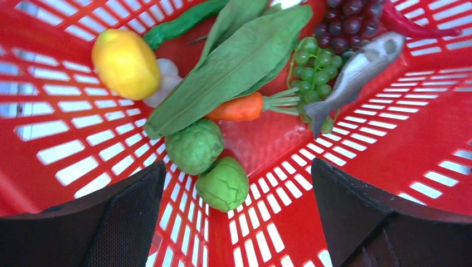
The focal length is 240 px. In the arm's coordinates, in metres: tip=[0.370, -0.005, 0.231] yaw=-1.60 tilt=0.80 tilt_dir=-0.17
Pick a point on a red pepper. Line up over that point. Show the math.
Red pepper: pixel (396, 21)
Where the gripper would land: (222, 139)
Error right in the picture ~ 0.238 m
Error up in the picture ~ 0.158 m
Picture right, in the arm's axes = (cos(yaw), sin(yaw)) = (cos(-1.60), sin(-1.60)) = (-0.029, -1.000)
Picture up, in the arm's axes = (-sin(yaw), cos(yaw)) = (1.000, -0.029)
Move = error right * picture right + error up * picture up = 0.238 * (-0.029, -1.000) + 0.158 * (1.000, -0.029) = (0.151, -0.243) m
Goal = tip + move = (0.370, -0.005) + (0.151, -0.243) = (0.521, -0.248) m
Distance to move = sqrt(0.151**2 + (-0.243)**2) = 0.286 m
Lined up already (within 0.02 m)? 0.286 >= 0.02, so no
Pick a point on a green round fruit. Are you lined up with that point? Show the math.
Green round fruit: pixel (221, 184)
Where the gripper would land: (222, 139)
Error right in the picture ~ -0.001 m
Error up in the picture ~ -0.056 m
Picture right, in the arm's axes = (cos(yaw), sin(yaw)) = (cos(-1.60), sin(-1.60)) = (-0.029, -1.000)
Picture up, in the arm's axes = (-sin(yaw), cos(yaw)) = (1.000, -0.029)
Move = error right * picture right + error up * picture up = -0.001 * (-0.029, -1.000) + (-0.056) * (1.000, -0.029) = (-0.056, 0.003) m
Goal = tip + move = (0.370, -0.005) + (-0.056, 0.003) = (0.314, -0.002) m
Distance to move = sqrt((-0.056)**2 + 0.003**2) = 0.056 m
Lined up (within 0.02 m)? 0.056 >= 0.02, so no
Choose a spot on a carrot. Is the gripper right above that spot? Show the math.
Carrot: pixel (241, 109)
Where the gripper would land: (222, 139)
Error right in the picture ~ 0.027 m
Error up in the picture ~ 0.037 m
Picture right, in the arm's axes = (cos(yaw), sin(yaw)) = (cos(-1.60), sin(-1.60)) = (-0.029, -1.000)
Picture up, in the arm's axes = (-sin(yaw), cos(yaw)) = (1.000, -0.029)
Move = error right * picture right + error up * picture up = 0.027 * (-0.029, -1.000) + 0.037 * (1.000, -0.029) = (0.036, -0.028) m
Goal = tip + move = (0.370, -0.005) + (0.036, -0.028) = (0.406, -0.033) m
Distance to move = sqrt(0.036**2 + (-0.028)**2) = 0.046 m
Lined up (within 0.02 m)? 0.046 >= 0.02, so no
